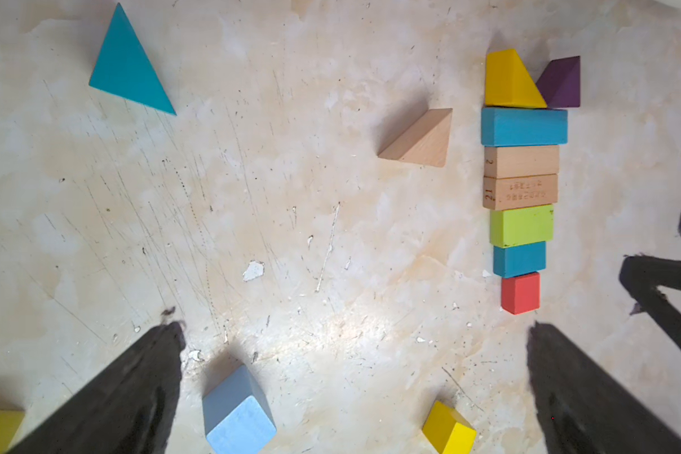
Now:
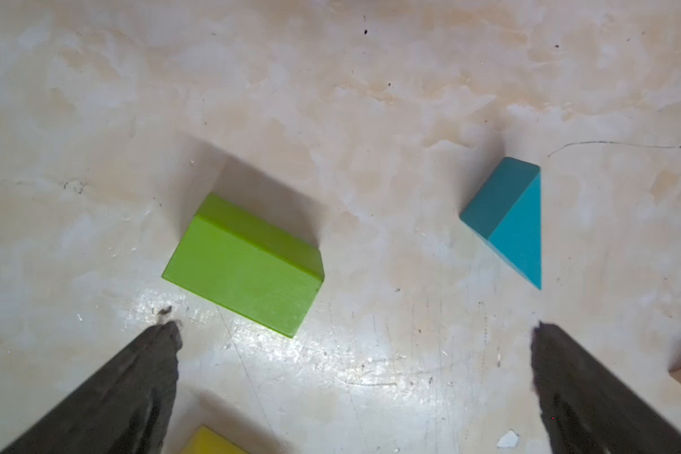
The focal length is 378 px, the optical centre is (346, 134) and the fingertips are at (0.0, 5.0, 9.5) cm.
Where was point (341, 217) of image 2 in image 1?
out of view
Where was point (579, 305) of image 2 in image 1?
[268, 129]
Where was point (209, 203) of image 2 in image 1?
out of view
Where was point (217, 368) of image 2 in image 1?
out of view
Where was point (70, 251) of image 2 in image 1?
out of view
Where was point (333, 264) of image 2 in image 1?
out of view
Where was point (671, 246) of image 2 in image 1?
[333, 51]
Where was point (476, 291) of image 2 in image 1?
[153, 152]
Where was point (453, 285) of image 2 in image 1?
[125, 154]
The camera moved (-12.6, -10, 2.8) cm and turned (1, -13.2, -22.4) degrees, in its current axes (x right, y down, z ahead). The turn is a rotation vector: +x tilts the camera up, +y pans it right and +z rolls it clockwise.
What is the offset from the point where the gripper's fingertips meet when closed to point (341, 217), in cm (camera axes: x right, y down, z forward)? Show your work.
In image 1: out of view, so can't triangulate
Depth: about 19.0 cm
Right of the camera: about -0.2 cm
Down from the camera: about 3.9 cm
From the fingertips = (right, down, depth) - fingertips = (-0.2, 3.9, 19.0) - (0.0, 5.0, 9.5) = (-0.2, -1.1, 9.5) cm
If I closed now, would that point be between the fingertips? no
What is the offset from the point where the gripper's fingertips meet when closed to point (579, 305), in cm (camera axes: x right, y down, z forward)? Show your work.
In image 1: (268, 129)
Lens distortion: small
Without the rotation = (268, 129) rotated by (-1, 13.2, 22.4) degrees = (360, 123)
Shift in x = 360 - 579 = -219 px
Pixels from centre = 360 - 346 = 14 px
Depth = (focal length * move right - pixels from centre * move ahead) / shift = (378 * (-12.6) - 14 * 2.8) / (-219) = (-4762.8 - 39.2) / (-219) = -4802 / (-219) = 21.9 cm
Right of the camera: about 13.5 cm
Down from the camera: about 9.3 cm
From the fingertips = (right, down, depth) - fingertips = (13.5, 9.3, 21.9) - (0.0, 5.0, 9.5) = (13.5, 4.3, 12.4) cm
If I closed now, would that point be between the fingertips? no
